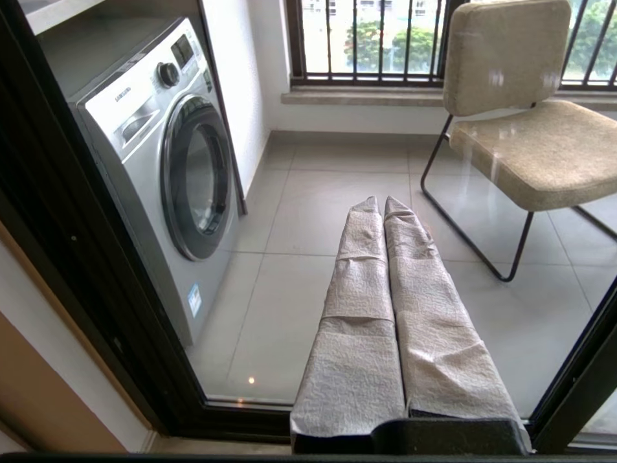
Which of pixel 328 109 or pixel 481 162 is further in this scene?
pixel 328 109

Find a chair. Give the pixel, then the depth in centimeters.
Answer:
[539,127], 146.6 centimeters

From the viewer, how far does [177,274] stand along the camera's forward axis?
3.677 feet

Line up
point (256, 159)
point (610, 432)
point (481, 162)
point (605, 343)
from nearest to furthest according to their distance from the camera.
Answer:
point (605, 343) < point (610, 432) < point (481, 162) < point (256, 159)

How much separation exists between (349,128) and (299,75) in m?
0.345

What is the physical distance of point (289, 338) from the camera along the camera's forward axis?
4.362 ft

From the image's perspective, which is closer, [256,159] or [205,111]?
[205,111]

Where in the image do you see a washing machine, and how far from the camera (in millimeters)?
(151,147), 989 millimeters

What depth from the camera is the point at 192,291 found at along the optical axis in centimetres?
123.2

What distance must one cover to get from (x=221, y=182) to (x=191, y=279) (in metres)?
0.349

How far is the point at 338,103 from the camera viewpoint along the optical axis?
200.5 centimetres

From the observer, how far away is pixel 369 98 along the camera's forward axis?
76.76 inches

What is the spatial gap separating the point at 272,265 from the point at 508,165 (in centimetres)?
87.2

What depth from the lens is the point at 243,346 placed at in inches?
52.21

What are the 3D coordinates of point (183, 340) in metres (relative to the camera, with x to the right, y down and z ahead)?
(-0.357, 0.315, 1.241)

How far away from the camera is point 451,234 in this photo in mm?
1604

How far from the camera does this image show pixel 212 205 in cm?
134.1

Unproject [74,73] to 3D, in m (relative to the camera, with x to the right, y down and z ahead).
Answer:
(-0.464, -0.315, 0.885)

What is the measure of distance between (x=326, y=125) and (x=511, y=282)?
1.149 meters
